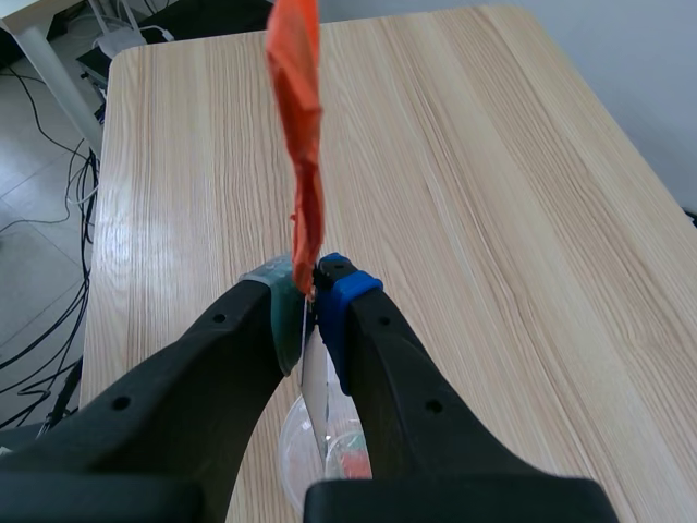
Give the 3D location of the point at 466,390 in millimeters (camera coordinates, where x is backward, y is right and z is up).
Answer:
(-349, 91, -108)

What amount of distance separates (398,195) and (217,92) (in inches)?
10.75

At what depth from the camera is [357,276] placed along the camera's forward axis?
107 millimetres

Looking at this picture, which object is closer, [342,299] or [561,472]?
[342,299]

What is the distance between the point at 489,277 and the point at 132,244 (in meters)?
0.349

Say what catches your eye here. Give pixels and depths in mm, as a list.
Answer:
- plate [297, 455]: 293 mm

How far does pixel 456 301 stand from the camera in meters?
0.390

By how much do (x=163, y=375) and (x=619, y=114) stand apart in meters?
0.975

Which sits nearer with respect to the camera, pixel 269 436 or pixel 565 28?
pixel 269 436

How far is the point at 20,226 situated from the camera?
1443 mm

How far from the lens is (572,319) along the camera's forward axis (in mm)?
382

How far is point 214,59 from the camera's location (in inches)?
22.25

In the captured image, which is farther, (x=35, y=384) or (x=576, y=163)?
(x=35, y=384)

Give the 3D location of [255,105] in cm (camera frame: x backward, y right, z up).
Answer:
(-52.0, -12.3, 18.9)

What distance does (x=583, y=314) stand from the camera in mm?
384

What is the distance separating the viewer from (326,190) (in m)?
0.454

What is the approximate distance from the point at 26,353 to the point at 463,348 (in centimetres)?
136.7

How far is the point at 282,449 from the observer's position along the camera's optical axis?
0.968ft
